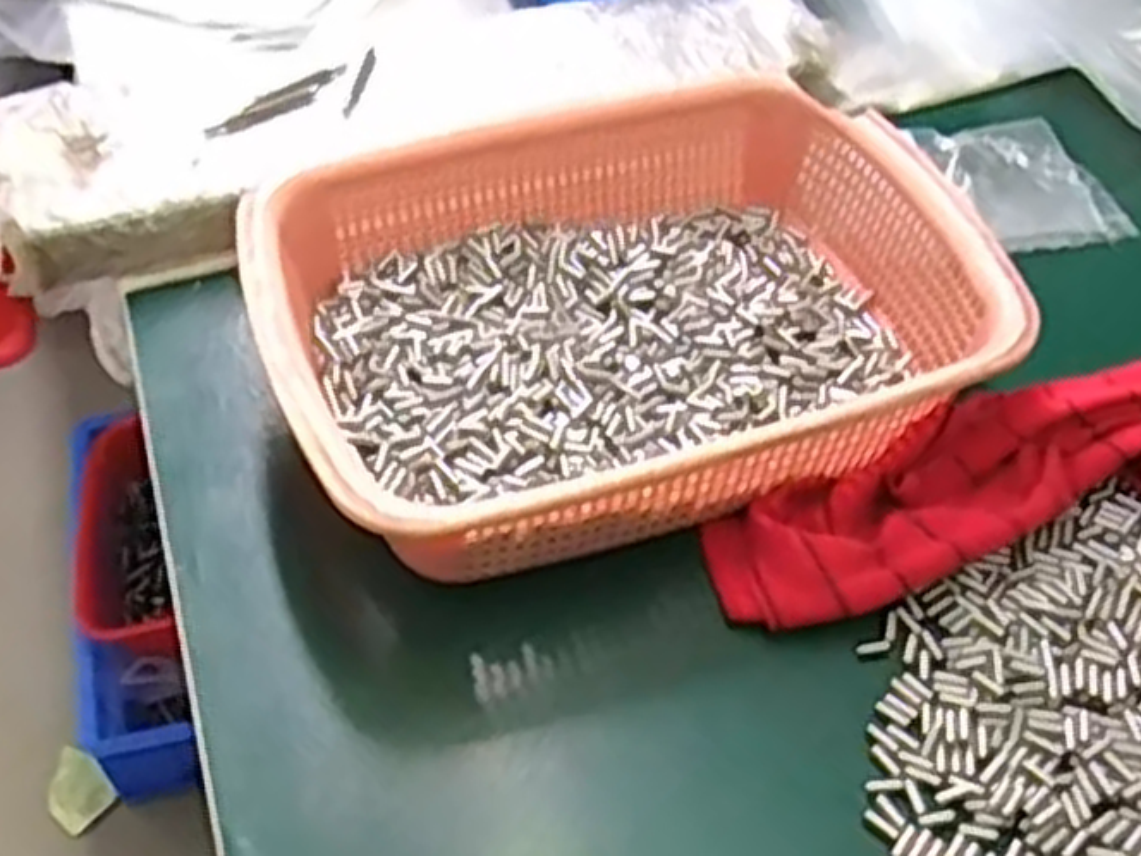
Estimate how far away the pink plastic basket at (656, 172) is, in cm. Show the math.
Edge pixels: (278, 408), (989, 232)
Actual span ≈ 31.4 cm
Span in the image = sqrt((989 - 278)^2 + (408 - 232)^2) = 732 px
Focal length ≈ 1290 px
Depth = focal length * actual span / span in the image = 1290 * 31.4 / 732 = 55.3 cm
